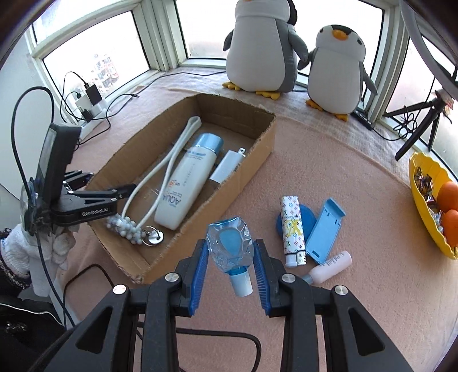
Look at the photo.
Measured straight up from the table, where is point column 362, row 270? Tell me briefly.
It's 0.0 cm up.
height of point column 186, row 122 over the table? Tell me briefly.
Its height is 1.9 cm.
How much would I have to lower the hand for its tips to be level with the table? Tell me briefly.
The tips are 7.3 cm up.
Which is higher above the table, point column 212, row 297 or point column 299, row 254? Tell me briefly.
It's point column 299, row 254.
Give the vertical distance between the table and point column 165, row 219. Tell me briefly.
It's 2.4 cm up.
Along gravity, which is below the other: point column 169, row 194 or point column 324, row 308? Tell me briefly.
It's point column 169, row 194.
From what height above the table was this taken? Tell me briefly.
The camera is at 20.3 cm.
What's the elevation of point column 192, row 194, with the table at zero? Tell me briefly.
It's 2.7 cm up.
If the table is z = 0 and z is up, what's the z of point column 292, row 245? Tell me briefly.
Its height is 2.3 cm.
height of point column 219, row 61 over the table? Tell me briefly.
Its height is 2.0 cm.
